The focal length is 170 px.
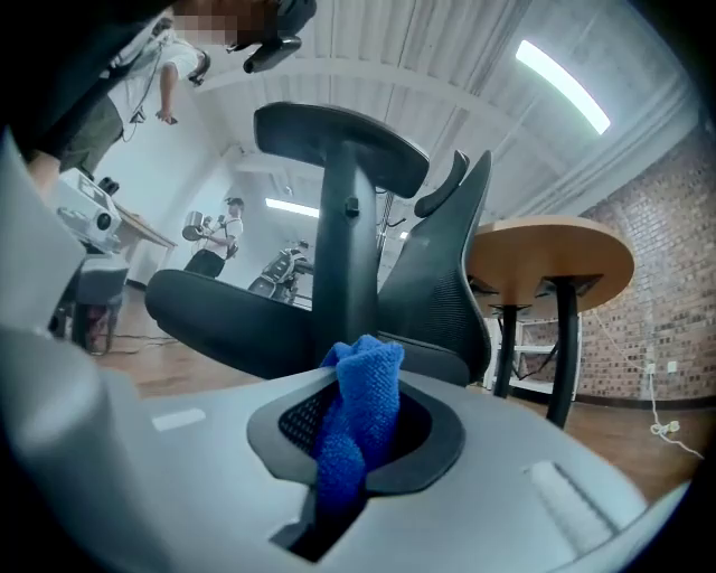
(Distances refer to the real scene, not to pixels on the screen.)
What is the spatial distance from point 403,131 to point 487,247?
2.52 metres

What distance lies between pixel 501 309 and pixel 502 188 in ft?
8.70

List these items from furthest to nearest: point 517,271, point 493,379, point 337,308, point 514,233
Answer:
point 493,379, point 517,271, point 514,233, point 337,308

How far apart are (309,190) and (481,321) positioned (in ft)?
12.47

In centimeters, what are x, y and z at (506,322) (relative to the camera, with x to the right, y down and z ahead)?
(73.2, 19.5, 68.5)

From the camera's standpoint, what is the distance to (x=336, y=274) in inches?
5.88

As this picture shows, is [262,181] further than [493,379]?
Yes

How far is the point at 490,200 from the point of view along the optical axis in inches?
93.54

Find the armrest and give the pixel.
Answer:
(341, 139)

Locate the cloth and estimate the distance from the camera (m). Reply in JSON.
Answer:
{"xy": [364, 381], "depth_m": 0.072}

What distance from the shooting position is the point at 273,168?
2494mm

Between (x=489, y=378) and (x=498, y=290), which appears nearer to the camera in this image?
(x=498, y=290)

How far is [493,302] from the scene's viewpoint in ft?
2.25

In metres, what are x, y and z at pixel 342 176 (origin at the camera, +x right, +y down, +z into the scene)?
(-0.019, -0.114, 0.161)

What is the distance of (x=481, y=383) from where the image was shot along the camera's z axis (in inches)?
72.95

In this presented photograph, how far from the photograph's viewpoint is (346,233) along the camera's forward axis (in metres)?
0.15

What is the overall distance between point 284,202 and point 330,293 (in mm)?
3551

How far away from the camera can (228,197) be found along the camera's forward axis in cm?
265.4

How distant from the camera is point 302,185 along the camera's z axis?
3057 mm
